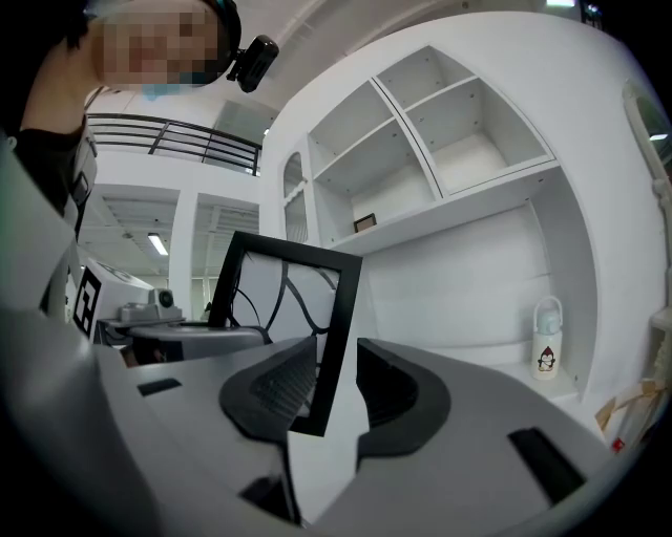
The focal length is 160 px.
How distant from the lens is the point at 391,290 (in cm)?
64.8

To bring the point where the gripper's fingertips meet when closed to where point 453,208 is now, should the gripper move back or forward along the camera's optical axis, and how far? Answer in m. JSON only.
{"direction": "forward", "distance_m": 0.213}

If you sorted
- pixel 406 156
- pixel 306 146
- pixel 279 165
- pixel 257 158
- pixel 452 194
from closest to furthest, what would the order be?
pixel 452 194 < pixel 406 156 < pixel 306 146 < pixel 279 165 < pixel 257 158

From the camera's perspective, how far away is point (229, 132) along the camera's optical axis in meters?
2.267

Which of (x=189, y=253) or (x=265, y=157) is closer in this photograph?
(x=189, y=253)

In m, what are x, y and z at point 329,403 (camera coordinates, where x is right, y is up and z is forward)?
(-0.005, -0.112, 0.103)

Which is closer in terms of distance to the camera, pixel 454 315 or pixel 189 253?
pixel 454 315

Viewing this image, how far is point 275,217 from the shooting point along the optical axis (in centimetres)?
144.1

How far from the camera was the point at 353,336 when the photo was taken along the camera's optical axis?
1.891ft

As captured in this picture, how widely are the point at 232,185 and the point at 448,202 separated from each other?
2225 mm

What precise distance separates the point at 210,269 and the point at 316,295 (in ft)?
15.606

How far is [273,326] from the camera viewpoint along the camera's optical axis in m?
0.117

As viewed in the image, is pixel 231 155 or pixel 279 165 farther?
pixel 231 155

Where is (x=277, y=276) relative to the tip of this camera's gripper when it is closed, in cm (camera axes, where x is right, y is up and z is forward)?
(-4.0, 4.3, 1.8)

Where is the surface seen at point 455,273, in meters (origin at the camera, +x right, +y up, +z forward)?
(0.417, -0.032, 0.476)

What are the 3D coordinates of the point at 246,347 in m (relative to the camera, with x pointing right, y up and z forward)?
(-0.063, -0.059, 0.095)

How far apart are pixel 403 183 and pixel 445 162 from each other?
18.6 cm

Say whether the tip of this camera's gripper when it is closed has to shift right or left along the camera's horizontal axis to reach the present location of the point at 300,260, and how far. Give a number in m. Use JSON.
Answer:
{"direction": "left", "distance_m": 0.021}

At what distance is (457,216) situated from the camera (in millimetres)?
378

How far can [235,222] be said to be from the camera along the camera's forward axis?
243.9cm

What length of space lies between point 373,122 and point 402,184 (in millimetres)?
385

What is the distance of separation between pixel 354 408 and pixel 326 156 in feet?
3.697

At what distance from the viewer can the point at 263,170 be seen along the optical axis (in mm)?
1868

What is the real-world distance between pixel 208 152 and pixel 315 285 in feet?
9.262

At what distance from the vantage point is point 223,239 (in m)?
2.837

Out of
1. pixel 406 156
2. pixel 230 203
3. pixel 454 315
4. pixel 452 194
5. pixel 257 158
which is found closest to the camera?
pixel 452 194

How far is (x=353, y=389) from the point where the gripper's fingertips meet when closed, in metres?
0.583
